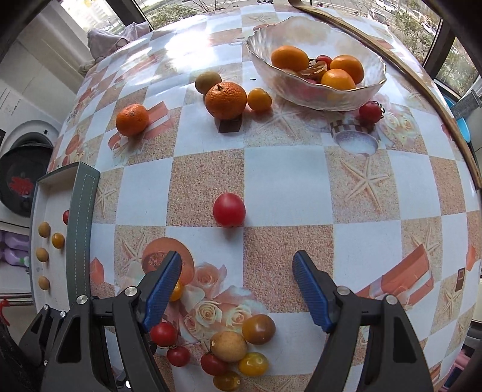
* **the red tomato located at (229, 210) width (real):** 22 millimeters
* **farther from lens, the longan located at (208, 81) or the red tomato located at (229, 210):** the longan
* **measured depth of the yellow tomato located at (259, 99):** 137 millimeters
